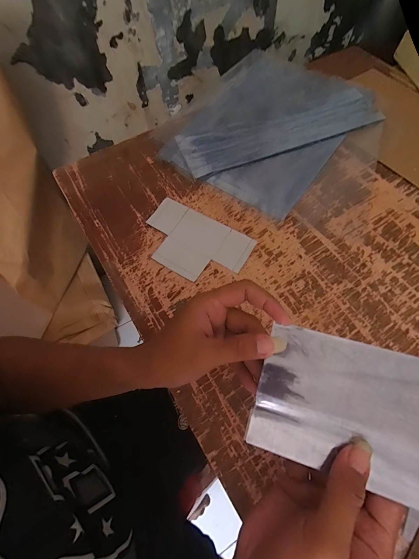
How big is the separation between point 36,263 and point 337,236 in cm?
89.3

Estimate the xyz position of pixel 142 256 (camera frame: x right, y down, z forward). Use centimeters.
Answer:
(-10.2, -3.5, 41.6)

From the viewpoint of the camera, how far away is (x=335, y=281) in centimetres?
38.9

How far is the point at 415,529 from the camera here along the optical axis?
0.866 feet

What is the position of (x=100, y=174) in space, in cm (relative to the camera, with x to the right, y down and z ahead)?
(-19.9, -19.2, 50.2)

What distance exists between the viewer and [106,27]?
0.670m

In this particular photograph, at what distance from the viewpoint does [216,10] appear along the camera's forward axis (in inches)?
30.48

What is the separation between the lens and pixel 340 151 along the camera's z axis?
1.661 ft

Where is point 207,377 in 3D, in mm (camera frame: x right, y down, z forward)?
(-2, 120, 336)

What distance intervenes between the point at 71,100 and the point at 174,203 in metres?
0.590

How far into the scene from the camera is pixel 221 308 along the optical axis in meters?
0.257

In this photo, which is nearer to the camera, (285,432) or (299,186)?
(285,432)

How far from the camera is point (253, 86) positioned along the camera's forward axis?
1.918ft

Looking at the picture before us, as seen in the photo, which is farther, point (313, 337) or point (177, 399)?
point (177, 399)

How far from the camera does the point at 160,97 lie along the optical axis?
0.880m

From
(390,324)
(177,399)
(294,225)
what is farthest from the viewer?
(294,225)

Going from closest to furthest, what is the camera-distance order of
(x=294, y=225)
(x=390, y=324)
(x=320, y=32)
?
(x=390, y=324)
(x=294, y=225)
(x=320, y=32)

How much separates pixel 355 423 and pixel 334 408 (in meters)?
0.017

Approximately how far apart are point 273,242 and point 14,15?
2.494ft

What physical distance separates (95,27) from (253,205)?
2.063ft

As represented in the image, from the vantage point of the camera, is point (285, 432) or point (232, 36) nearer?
point (285, 432)

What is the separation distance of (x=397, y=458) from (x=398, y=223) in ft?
1.175

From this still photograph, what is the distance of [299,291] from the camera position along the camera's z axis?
0.383 metres
